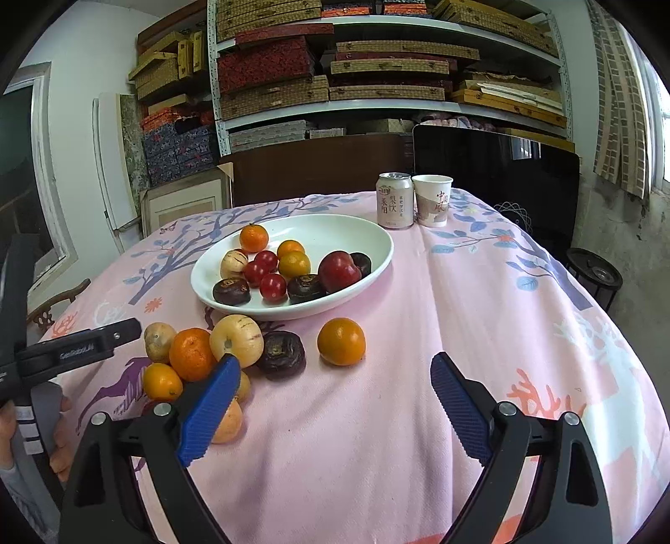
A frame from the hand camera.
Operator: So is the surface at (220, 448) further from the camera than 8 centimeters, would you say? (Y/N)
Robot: Y
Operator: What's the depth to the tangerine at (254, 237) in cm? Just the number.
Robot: 36.4
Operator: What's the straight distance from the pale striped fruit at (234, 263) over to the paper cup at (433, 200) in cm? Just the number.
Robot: 32.5
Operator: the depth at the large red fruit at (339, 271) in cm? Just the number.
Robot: 23.4
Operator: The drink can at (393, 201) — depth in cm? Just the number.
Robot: 39.9
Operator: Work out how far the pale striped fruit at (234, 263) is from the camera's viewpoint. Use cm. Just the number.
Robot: 28.9
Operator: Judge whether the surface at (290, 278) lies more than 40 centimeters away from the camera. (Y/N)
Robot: N
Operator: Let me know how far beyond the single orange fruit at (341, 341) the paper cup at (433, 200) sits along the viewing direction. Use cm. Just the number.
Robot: 20.4
